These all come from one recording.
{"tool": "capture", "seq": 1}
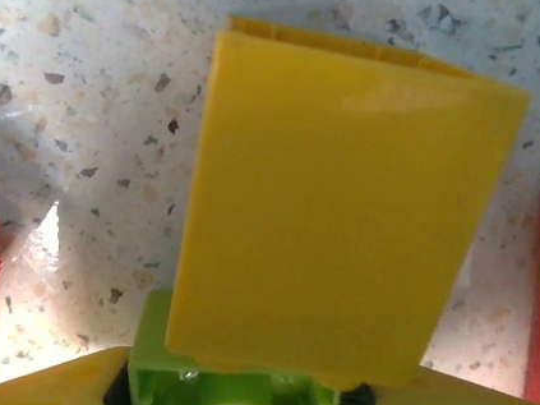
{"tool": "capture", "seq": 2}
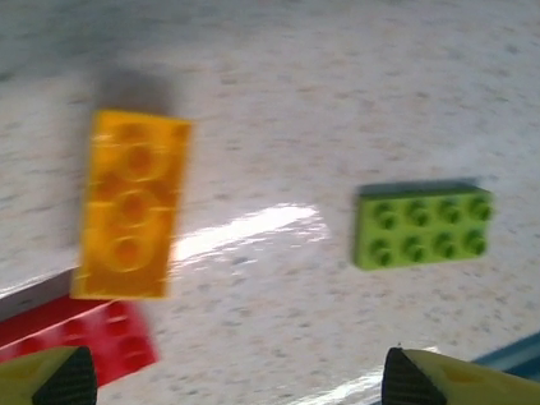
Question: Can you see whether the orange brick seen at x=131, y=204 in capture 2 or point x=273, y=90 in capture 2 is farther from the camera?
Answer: point x=273, y=90 in capture 2

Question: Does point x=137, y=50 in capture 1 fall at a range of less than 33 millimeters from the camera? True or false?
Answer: false

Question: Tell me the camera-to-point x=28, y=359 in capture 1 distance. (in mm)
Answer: 98 millimeters

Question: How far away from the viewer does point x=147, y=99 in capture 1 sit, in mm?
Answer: 78 millimeters

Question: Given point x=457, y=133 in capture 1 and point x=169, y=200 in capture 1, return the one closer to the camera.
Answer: point x=457, y=133 in capture 1

